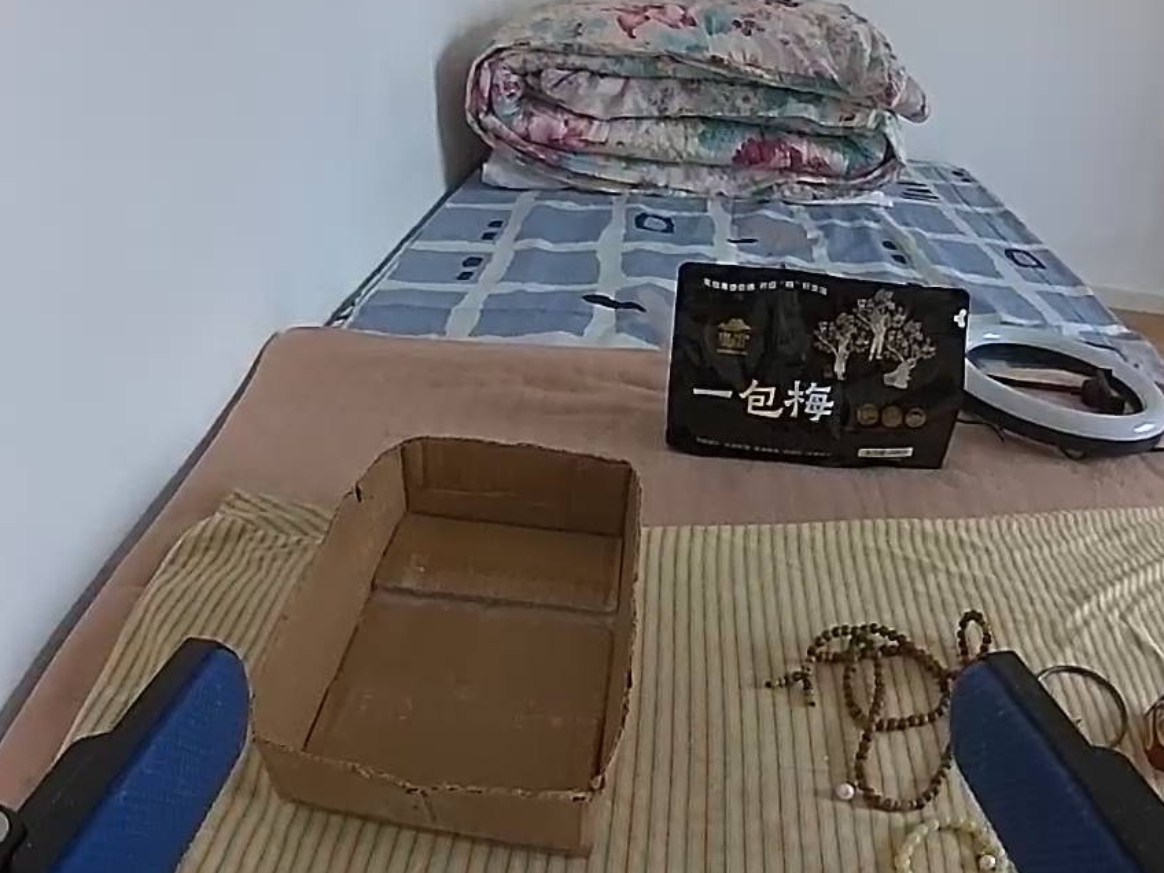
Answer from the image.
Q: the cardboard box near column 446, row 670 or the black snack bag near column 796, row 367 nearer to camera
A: cardboard box
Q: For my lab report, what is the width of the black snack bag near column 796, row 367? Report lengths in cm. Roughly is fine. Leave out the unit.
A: 15
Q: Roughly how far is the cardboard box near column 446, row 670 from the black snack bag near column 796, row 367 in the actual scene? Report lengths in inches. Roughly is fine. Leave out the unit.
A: 14
